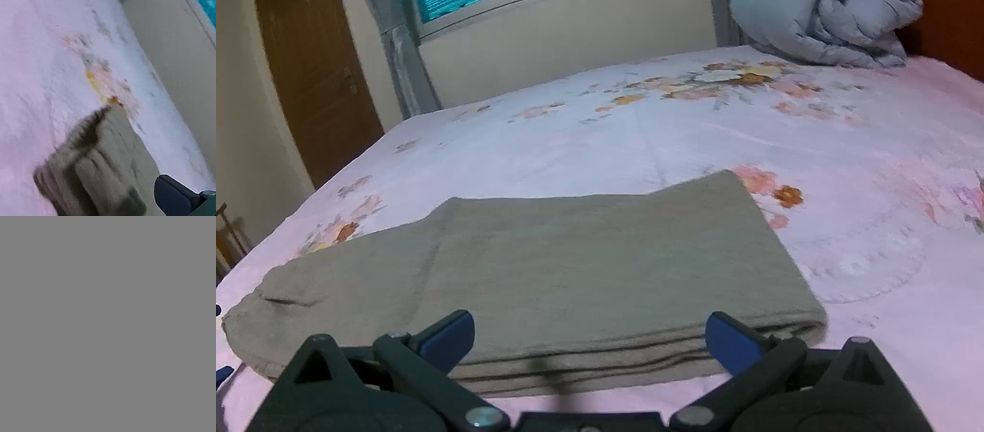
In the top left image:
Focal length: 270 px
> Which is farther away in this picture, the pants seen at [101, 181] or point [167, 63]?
Point [167, 63].
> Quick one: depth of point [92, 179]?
0.151 meters.
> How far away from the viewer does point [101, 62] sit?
0.500 meters.
